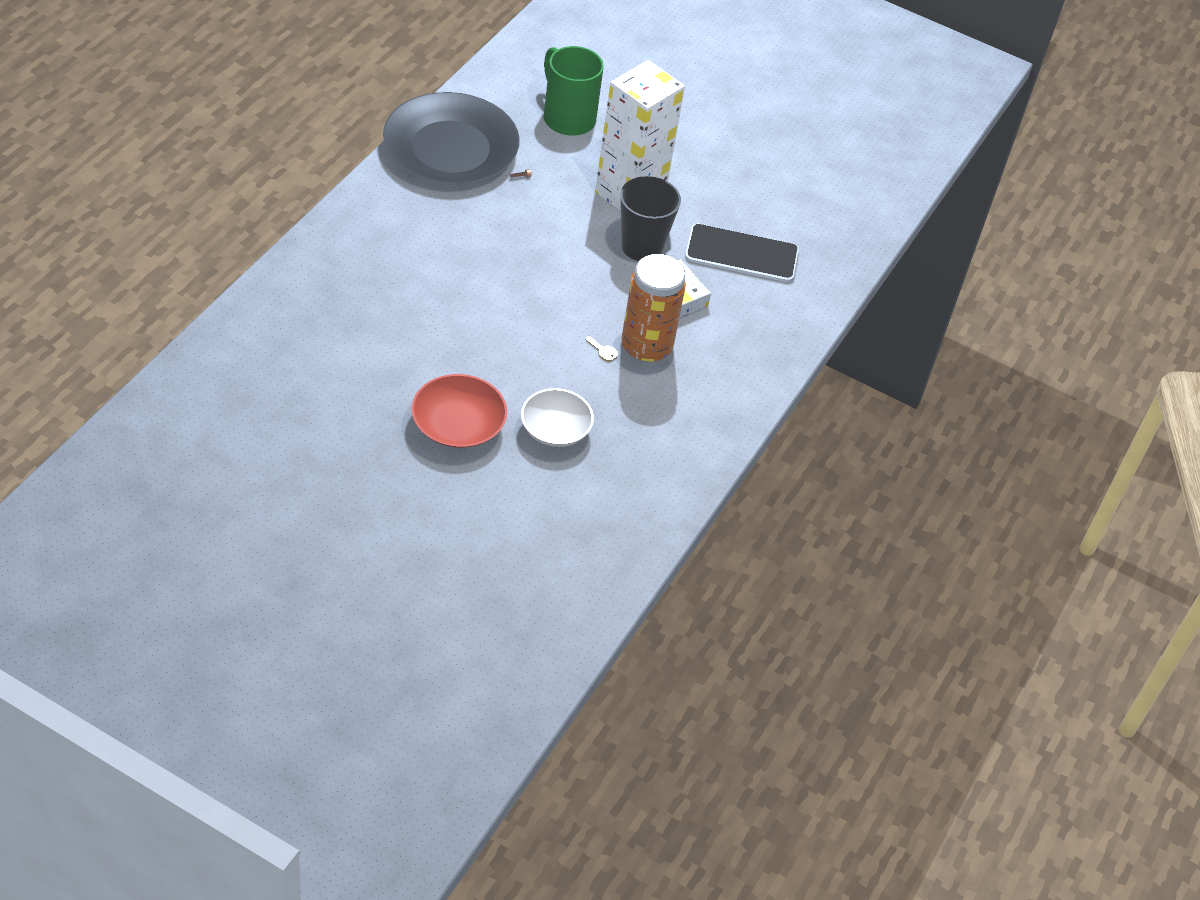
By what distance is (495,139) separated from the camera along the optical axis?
2.732 metres

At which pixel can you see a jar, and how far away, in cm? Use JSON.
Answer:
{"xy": [653, 307], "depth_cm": 241.3}

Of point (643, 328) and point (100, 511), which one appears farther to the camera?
point (643, 328)

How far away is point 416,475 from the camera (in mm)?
2335

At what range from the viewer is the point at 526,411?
239.7 centimetres

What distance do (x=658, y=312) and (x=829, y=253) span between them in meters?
0.364

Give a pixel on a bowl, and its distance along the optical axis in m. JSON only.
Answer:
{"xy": [459, 410], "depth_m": 2.404}

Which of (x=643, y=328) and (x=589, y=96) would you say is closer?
(x=643, y=328)

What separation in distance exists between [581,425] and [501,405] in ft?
0.342

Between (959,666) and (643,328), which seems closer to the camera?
(643,328)

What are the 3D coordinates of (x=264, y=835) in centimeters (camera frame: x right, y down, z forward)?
(-25.5, 29.2, 144.0)

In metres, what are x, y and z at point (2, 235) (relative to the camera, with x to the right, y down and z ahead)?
(-1.151, -0.413, 3.658)

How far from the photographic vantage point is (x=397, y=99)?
158.79 inches

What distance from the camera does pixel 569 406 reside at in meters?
2.420

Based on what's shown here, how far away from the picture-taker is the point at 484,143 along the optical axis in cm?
273.0

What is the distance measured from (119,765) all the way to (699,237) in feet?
4.579

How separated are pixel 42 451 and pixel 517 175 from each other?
1.147 meters

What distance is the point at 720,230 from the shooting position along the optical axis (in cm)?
266.1

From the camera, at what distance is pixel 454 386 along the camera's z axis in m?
2.415
